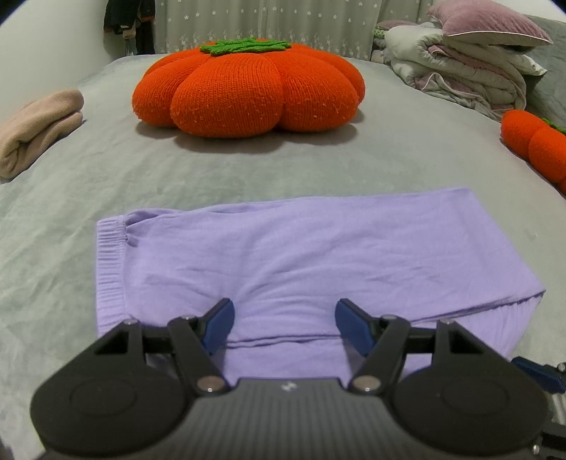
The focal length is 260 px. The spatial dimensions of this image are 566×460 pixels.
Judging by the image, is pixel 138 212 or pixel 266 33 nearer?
pixel 138 212

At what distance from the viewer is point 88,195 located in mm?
219

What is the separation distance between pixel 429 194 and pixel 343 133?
0.157m

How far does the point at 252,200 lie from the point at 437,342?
0.188 metres

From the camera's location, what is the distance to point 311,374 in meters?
0.130

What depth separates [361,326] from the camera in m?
0.110

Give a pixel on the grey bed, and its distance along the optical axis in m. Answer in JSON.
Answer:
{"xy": [71, 198], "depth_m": 0.215}

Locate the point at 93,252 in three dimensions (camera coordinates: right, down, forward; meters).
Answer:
(-0.161, 0.007, 0.172)

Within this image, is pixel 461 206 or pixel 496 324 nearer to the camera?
pixel 496 324

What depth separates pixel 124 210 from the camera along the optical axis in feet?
0.685

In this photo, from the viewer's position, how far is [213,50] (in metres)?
0.300

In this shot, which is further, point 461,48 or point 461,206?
point 461,48

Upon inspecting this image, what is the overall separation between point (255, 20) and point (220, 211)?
7.263ft

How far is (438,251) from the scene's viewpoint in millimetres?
196

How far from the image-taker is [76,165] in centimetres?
26.0

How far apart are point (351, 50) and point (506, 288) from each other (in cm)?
227.5

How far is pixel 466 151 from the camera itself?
1.243 ft

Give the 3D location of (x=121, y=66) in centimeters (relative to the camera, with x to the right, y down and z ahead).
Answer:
(-79.2, -83.6, 84.1)
